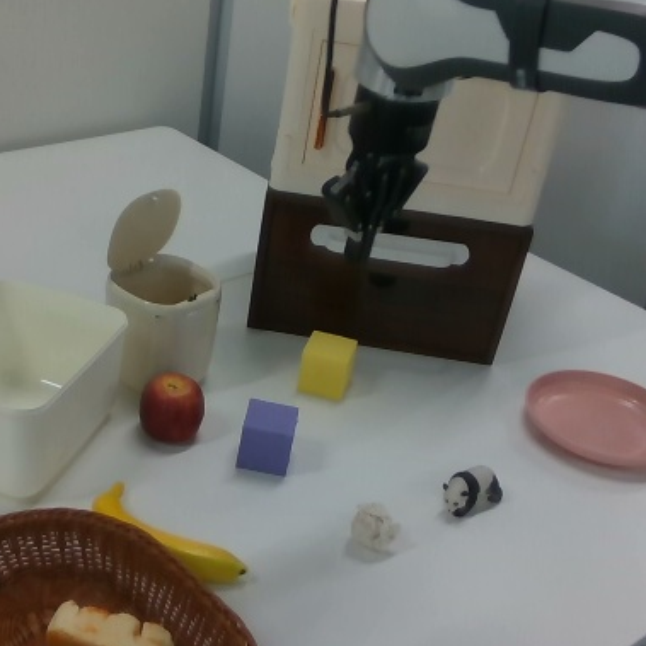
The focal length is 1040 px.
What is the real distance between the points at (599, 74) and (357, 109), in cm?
30.1
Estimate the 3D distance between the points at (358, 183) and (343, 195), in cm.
2.4
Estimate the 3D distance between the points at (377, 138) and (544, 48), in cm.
25.8
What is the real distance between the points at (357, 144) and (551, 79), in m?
0.28
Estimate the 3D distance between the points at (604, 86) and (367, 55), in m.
0.28
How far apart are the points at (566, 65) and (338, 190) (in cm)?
30.1
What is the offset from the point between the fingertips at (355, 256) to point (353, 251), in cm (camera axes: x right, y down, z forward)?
-0.5, -0.3, -2.1
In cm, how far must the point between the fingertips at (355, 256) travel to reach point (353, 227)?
6.0
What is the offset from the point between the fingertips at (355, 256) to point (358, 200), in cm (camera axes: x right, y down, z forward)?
-0.5, -4.7, -5.1
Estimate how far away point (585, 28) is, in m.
0.65
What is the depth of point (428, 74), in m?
0.75
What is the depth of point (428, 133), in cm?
93.2
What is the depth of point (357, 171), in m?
0.94
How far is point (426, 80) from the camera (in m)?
0.76
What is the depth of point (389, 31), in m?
0.75
